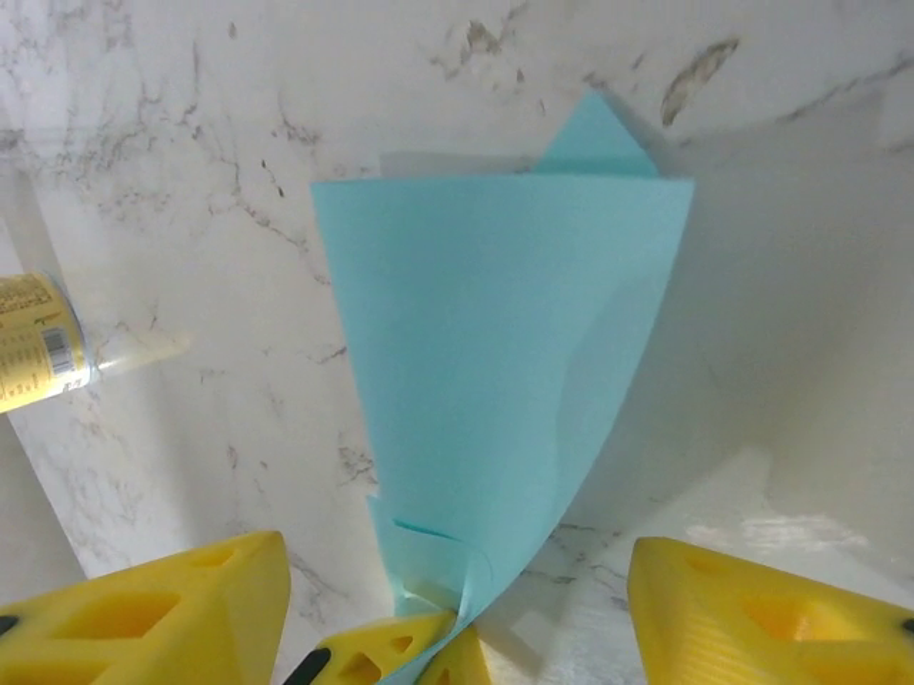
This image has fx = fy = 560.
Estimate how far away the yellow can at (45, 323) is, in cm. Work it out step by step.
Real size ≈ 6.9 cm
Edges: (45, 277), (45, 397)
Size in pixels = 397 - 277 = 120 px
Distance from the camera = focal length × real size / size in pixels = 560 × 6.9 / 120 = 32.2 cm
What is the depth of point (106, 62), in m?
0.203
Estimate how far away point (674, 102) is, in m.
0.090
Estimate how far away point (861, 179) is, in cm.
7.9
